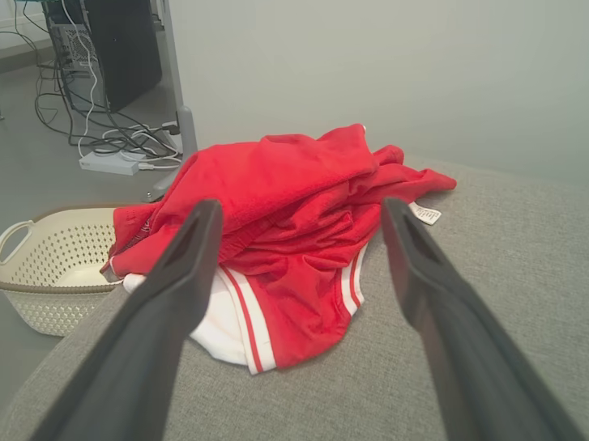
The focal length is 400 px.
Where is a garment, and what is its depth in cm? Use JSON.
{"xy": [298, 186], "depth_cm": 29.1}
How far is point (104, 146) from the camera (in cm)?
138.2
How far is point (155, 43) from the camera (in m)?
1.920
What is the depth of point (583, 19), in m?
0.608
